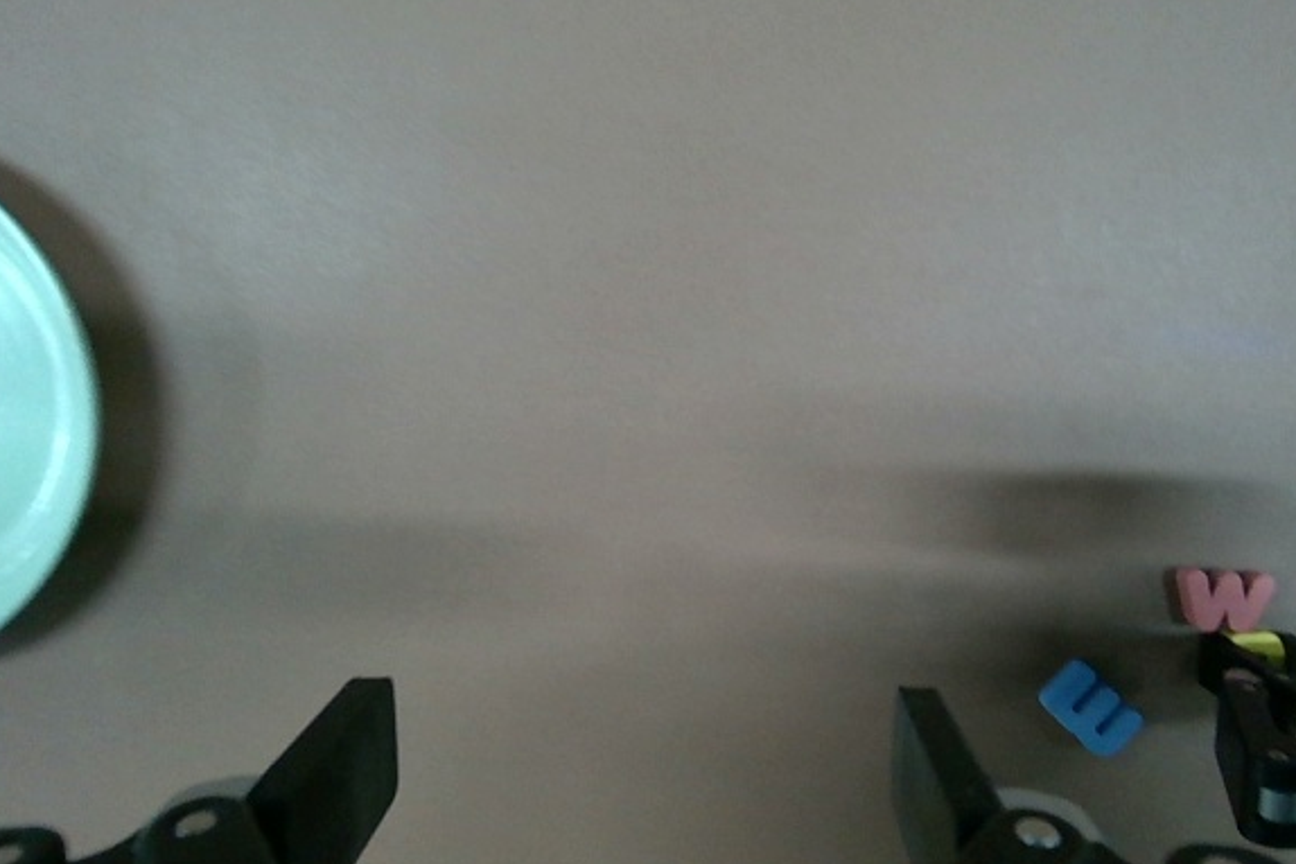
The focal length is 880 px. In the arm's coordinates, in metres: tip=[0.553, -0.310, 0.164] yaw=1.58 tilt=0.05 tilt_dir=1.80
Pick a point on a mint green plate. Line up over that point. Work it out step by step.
Mint green plate: at (32, 380)
Spot straight below the gripper: (651, 529)
Offset right in the picture ≈ -0.220 m
Offset up in the picture ≈ 0.063 m
Picture right, in the arm's axes = (cos(yaw), sin(yaw)) = (cos(1.58), sin(1.58)) = (-0.009, 1.000)
Picture up, in the arm's axes = (-sin(yaw), cos(yaw)) = (-1.000, -0.009)
Move = offset right × picture right + offset up × picture up = -0.220 × (-0.009, 1.000) + 0.063 × (-1.000, -0.009) = (-0.061, -0.221) m
New position = tip + move = (0.553, -0.310) + (-0.061, -0.221) = (0.492, -0.531) m
Distance to move = √((-0.061)² + (-0.221)²) = 0.229 m
Lined up already (within 0.02 m)? 0.229 ≥ 0.02, so no
